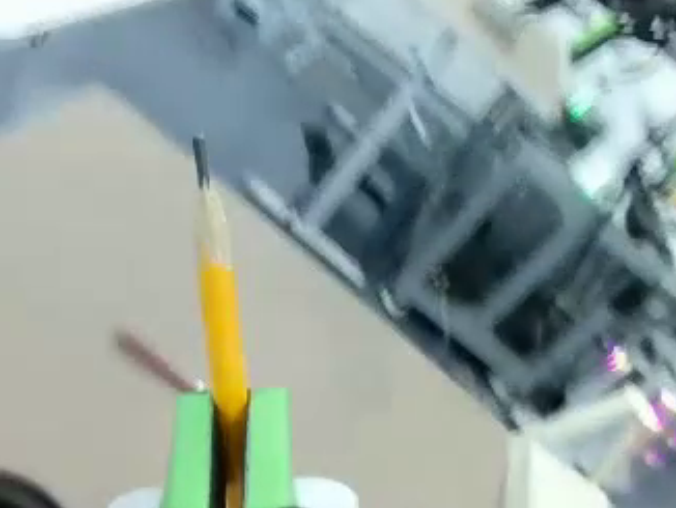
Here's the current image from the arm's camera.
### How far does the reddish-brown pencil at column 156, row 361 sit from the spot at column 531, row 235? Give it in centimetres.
249.4

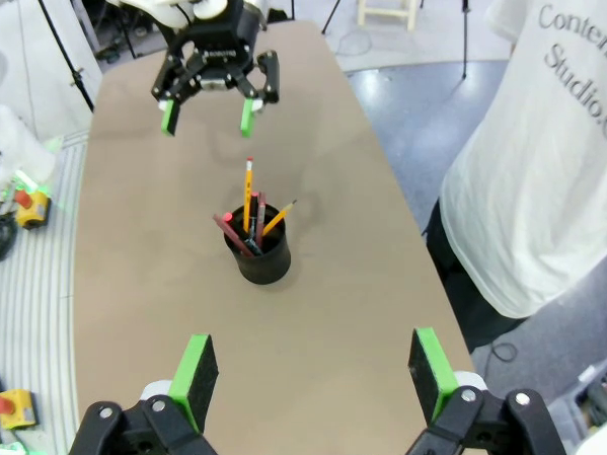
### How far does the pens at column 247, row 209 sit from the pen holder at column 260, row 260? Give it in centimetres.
7.0

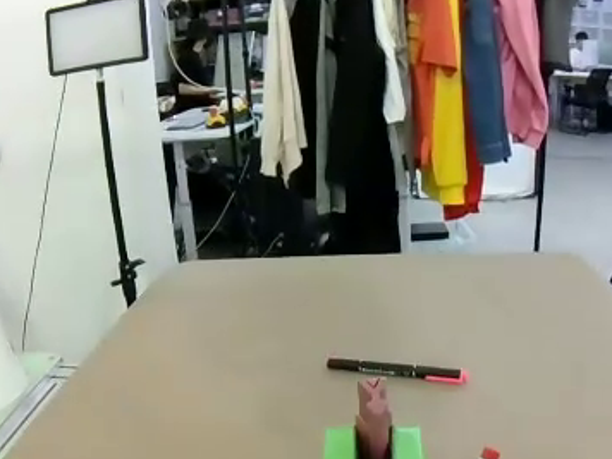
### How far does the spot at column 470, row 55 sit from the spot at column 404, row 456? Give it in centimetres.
172.0

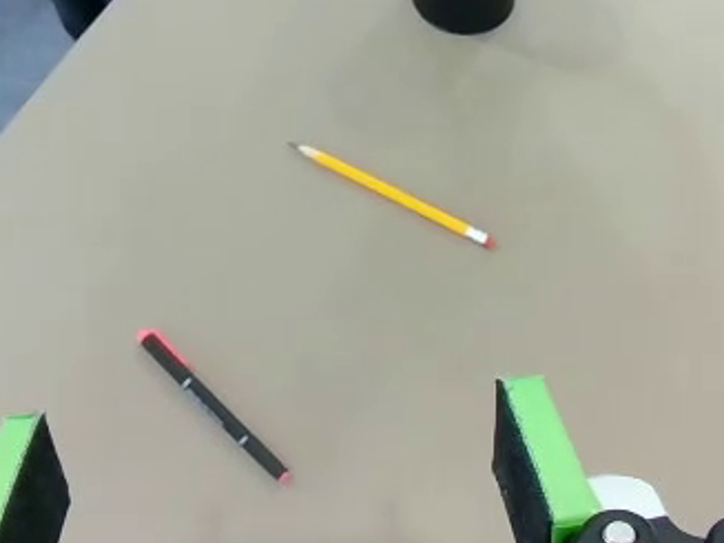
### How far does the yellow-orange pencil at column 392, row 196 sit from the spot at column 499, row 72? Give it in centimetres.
13.2

